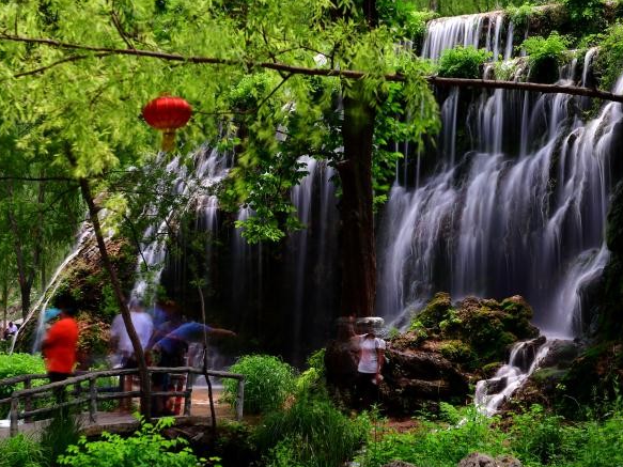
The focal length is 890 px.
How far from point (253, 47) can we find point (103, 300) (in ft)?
47.4

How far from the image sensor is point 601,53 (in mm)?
18460

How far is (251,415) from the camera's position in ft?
45.1

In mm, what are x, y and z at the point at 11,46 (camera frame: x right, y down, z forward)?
(-1894, -1179, 5550)

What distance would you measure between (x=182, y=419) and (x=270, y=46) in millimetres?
7578

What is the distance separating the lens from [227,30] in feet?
18.6

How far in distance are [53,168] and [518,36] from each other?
12586 millimetres

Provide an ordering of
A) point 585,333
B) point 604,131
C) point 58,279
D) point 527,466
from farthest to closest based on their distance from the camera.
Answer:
point 58,279, point 604,131, point 585,333, point 527,466

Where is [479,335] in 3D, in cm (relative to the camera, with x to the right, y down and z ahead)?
(270, 163, 1443)

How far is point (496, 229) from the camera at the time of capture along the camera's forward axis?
58.1 ft

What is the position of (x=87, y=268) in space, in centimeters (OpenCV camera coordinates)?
(-514, 81, 2031)

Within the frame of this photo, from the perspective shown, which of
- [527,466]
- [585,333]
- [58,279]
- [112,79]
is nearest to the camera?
[112,79]

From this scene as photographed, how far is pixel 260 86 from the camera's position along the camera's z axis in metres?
16.6

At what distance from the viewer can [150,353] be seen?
42.2 ft

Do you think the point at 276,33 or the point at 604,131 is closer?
the point at 276,33

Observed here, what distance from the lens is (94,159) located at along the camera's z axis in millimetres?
6183

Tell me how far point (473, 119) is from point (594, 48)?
9.47ft

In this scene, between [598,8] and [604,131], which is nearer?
[604,131]

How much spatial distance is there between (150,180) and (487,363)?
5879mm

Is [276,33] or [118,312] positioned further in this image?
[118,312]

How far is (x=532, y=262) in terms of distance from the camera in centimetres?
1696

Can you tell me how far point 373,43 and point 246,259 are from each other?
15946 millimetres

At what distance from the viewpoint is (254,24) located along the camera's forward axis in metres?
5.92
